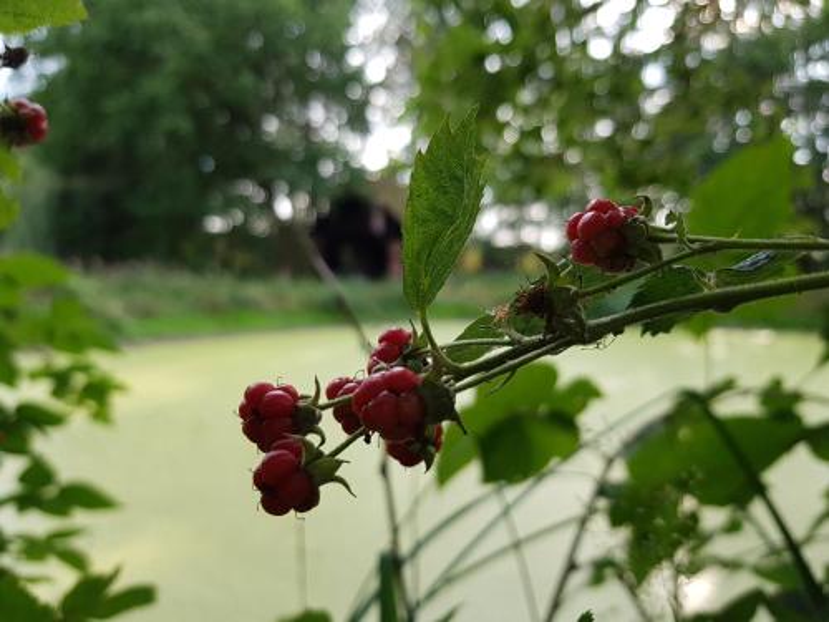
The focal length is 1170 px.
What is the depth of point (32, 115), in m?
0.318
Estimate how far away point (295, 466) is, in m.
0.210
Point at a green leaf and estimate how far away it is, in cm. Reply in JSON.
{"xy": [440, 209], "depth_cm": 21.2}
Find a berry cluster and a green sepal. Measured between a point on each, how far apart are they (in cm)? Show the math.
Berry cluster: pixel (353, 413), depth ≈ 21.7 cm
Green sepal: pixel (438, 402), depth ≈ 19.6 cm
Offset in the image plane ≈ 1.6 cm
Depth offset = 21.7 - 19.6 = 2.1 cm
Straight-line distance = √(offset in the image plane² + depth offset²) = √(1.6² + 2.1²) = 2.6 cm
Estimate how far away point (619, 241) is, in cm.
21.3
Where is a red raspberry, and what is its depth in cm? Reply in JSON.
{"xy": [601, 236], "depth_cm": 21.2}
